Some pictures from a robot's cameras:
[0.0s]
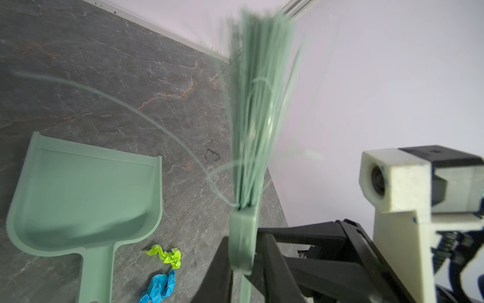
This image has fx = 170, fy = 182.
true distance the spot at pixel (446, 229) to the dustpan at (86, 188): 33.6 centimeters
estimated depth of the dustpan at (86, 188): 21.8 centimeters
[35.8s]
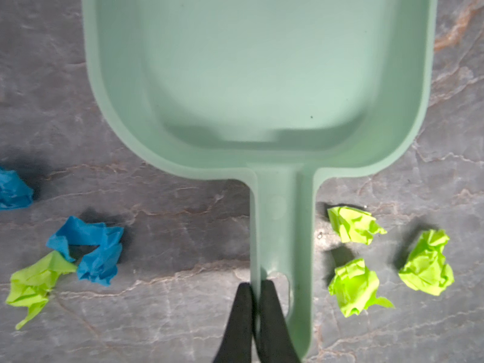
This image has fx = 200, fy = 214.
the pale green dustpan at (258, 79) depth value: 10.5 centimeters
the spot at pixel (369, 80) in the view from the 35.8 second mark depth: 10.8 centimeters
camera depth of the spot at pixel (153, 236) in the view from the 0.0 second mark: 25.9 centimeters
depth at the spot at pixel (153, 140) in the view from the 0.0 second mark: 30.8 centimeters
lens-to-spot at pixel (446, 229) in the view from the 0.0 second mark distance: 9.1 centimeters
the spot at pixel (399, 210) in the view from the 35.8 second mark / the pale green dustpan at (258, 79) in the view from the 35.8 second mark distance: 11.8 centimeters
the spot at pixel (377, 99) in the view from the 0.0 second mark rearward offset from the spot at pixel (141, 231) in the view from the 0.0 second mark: 21.8 centimeters
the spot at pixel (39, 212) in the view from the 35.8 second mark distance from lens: 11.8 centimeters
